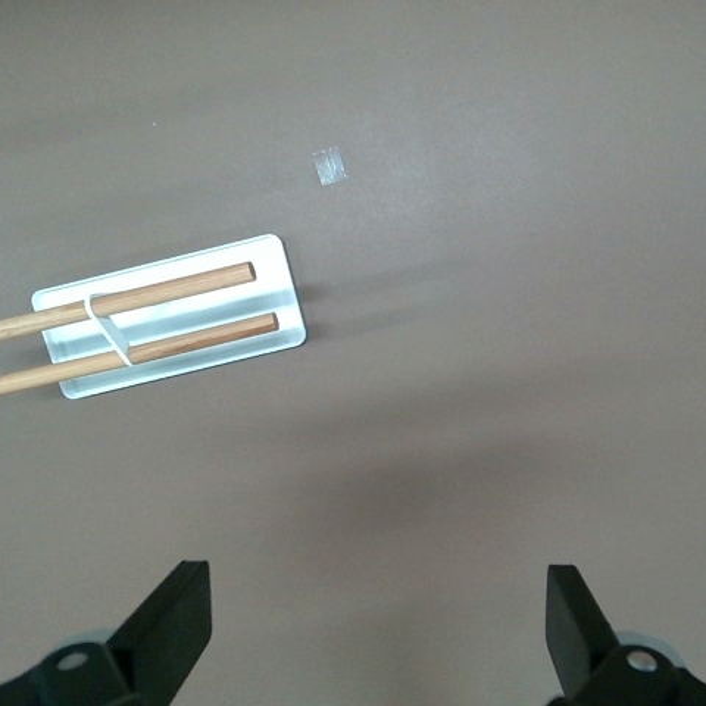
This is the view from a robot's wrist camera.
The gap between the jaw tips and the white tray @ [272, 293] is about 16.0 inches.
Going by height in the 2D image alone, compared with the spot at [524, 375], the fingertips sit lower.
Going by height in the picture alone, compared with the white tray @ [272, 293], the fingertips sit lower.
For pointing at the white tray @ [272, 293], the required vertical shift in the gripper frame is up.
